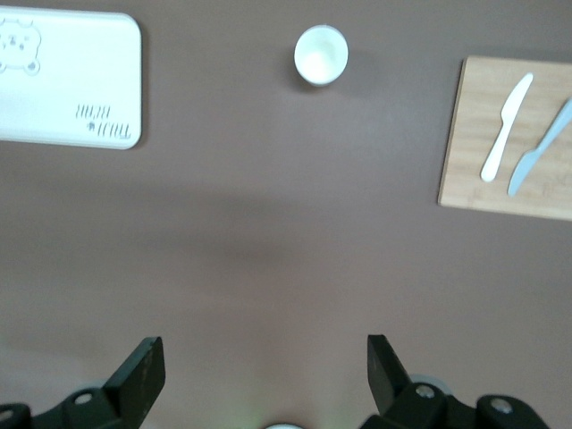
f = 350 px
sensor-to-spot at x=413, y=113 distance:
57.3 centimeters
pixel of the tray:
x=66, y=99
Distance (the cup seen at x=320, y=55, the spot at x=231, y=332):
52.3 centimeters
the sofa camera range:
Not found
